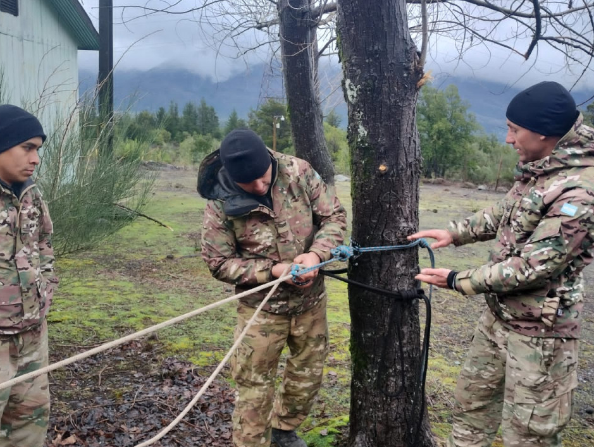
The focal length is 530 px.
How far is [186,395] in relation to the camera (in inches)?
165

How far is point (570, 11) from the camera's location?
439 cm

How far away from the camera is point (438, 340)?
5.82 metres

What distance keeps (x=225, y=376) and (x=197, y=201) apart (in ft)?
42.6

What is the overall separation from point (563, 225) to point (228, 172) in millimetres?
1623

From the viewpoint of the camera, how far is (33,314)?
8.43ft

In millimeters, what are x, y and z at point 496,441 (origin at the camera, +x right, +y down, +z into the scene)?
(1357, 1488, 3607)

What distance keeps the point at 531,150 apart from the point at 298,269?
1.25 m

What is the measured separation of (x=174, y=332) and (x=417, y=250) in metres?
3.47

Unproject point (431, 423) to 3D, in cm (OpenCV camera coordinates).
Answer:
(96, 143, 377)

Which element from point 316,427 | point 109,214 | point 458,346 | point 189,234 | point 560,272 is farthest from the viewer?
point 189,234

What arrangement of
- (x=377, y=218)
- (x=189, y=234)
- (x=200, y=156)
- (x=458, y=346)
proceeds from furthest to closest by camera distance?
(x=200, y=156) → (x=189, y=234) → (x=458, y=346) → (x=377, y=218)

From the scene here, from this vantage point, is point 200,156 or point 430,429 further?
point 200,156

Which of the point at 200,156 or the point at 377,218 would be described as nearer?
the point at 377,218

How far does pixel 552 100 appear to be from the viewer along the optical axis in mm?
2394

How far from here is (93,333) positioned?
542cm

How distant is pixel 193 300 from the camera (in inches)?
270

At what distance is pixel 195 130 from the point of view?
47.2 meters

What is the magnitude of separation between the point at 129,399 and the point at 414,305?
95.7 inches

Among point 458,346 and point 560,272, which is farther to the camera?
point 458,346

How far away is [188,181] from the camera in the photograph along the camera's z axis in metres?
22.7

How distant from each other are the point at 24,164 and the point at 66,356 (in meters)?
2.74

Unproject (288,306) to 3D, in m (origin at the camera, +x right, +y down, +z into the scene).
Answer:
(-0.05, 0.47, 2.94)
